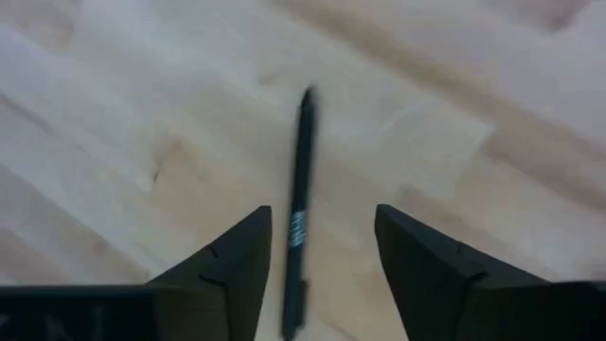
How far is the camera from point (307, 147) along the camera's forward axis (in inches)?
6.65

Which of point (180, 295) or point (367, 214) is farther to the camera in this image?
point (367, 214)

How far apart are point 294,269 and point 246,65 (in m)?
0.121

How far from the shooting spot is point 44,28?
0.205 metres

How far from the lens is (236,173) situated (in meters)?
0.185

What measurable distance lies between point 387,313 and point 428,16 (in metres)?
0.155

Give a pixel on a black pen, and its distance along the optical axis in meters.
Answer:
(301, 190), 0.171 meters

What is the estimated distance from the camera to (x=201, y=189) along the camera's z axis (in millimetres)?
193

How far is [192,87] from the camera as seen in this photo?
0.185 m

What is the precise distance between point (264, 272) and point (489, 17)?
0.149m

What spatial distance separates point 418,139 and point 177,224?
155mm

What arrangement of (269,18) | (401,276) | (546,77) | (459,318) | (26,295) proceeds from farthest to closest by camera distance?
(269,18)
(546,77)
(401,276)
(459,318)
(26,295)

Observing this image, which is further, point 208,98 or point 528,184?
point 208,98

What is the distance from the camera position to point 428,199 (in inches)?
6.19

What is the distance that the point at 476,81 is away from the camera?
0.145 metres

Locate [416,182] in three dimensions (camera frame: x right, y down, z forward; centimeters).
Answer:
(5.8, 0.6, 15.8)

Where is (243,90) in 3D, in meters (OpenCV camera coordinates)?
(-0.034, -0.047, 0.180)

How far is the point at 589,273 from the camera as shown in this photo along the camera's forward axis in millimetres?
143
